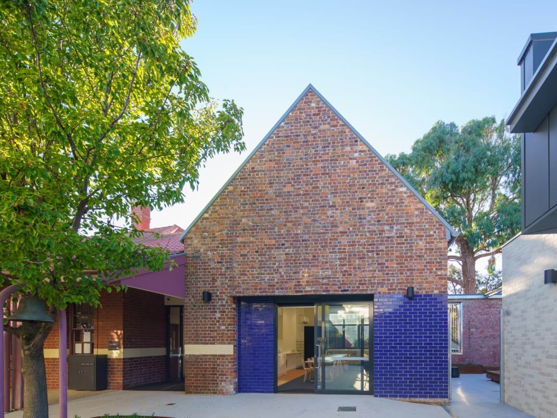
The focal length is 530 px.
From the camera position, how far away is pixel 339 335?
12850 millimetres

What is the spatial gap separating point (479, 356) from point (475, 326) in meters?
1.26

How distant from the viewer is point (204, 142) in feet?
33.2

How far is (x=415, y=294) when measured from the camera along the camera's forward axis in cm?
1214

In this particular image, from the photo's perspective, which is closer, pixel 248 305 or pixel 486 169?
pixel 248 305

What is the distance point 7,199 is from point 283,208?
7.26 m

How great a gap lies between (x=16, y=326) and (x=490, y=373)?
582 inches

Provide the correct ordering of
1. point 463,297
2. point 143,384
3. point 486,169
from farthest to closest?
1. point 486,169
2. point 463,297
3. point 143,384

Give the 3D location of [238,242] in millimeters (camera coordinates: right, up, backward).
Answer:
(-988, -838, -13198)

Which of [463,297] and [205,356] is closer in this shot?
[205,356]

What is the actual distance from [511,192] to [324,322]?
17.1 metres

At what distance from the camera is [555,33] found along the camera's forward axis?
9.34 m

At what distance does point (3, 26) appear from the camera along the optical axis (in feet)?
25.0

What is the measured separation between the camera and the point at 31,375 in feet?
28.4

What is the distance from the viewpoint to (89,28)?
7.92 m

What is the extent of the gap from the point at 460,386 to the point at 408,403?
5272 mm

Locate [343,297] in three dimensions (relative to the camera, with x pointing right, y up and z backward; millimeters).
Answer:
(1567, -2144, -12891)

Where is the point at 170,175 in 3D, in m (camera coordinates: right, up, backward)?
(-1.91, 0.59, -9.40)

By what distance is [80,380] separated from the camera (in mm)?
14004

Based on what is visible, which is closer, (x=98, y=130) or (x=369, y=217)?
(x=98, y=130)

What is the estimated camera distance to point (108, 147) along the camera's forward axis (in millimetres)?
8003

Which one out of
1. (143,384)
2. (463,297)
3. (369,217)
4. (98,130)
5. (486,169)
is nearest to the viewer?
(98,130)

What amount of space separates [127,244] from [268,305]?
5846 millimetres
